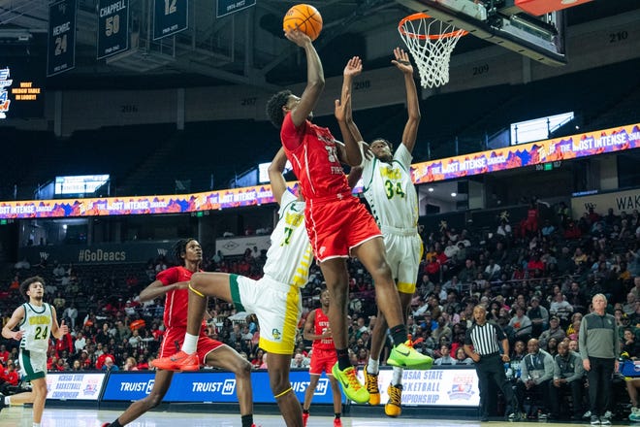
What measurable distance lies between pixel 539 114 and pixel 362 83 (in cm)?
1149

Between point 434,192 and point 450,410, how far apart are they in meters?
20.5

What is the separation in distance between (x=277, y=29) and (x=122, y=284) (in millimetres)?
14287

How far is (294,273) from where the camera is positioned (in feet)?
24.3

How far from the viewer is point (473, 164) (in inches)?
1104

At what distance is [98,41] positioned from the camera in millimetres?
24734

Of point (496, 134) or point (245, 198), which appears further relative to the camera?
point (245, 198)

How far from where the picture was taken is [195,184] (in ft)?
119

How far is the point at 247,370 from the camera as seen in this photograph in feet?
27.6

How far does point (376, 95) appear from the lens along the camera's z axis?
38.6 meters

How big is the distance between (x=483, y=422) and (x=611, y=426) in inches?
82.4

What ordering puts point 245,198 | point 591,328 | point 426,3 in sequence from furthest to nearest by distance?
point 245,198, point 591,328, point 426,3

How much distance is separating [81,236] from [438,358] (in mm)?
28183

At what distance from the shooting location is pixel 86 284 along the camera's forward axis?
35.4 m

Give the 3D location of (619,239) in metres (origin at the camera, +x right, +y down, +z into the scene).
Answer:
(8.73, 0.75, 23.06)

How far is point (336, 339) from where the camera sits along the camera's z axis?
7066 millimetres

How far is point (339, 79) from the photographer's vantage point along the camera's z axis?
3909cm

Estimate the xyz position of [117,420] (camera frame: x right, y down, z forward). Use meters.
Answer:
(-2.19, 2.24, 8.55)

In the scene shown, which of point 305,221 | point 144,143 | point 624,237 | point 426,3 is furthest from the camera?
point 144,143

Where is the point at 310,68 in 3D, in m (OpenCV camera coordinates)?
(-0.08, -1.25, 6.79)

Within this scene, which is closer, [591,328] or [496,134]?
[591,328]

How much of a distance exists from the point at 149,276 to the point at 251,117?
11083mm

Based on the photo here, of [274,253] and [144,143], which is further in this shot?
[144,143]
